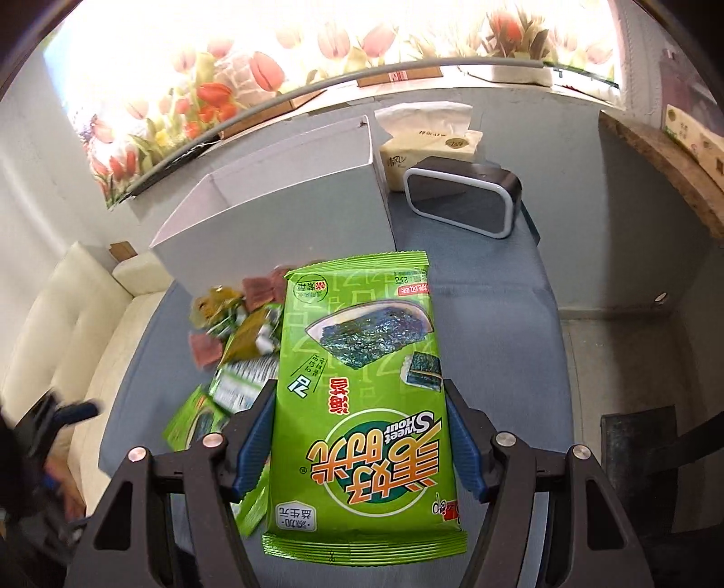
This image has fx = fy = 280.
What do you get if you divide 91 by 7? Dividing 91 by 7 gives 13.
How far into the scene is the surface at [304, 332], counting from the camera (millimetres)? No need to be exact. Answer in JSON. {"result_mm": 117}
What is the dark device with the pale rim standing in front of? A yellowish pack of tissues.
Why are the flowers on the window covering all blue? They aren't; they're mostly red and pink.
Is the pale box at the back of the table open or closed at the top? The box is open at the top.
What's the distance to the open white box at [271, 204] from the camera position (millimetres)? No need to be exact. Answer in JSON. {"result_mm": 237}
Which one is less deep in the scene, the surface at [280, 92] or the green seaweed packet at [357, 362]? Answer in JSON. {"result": "green seaweed packet at [357, 362]"}
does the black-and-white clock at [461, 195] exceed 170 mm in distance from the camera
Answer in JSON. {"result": true}
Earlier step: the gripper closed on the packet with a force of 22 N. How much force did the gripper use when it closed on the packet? The gripper closed with a force of 22 N.
